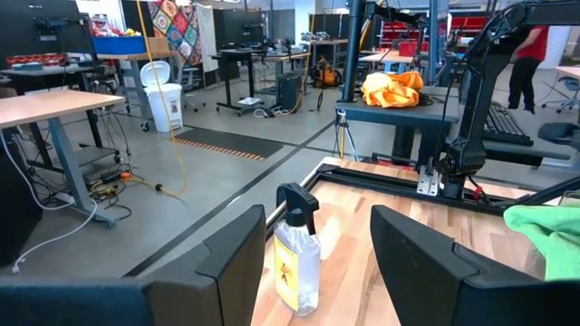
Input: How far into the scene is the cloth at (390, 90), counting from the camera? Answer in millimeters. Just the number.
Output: 1124
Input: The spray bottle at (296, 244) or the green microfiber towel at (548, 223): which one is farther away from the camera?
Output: green microfiber towel
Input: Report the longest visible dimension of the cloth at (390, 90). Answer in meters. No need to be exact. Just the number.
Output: 0.25
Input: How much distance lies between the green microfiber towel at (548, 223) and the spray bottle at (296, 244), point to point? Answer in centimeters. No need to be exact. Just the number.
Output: 44
